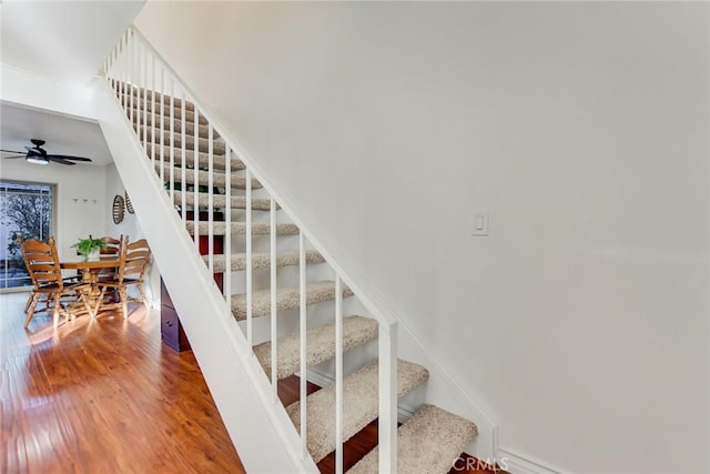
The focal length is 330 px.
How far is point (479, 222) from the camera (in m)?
1.544
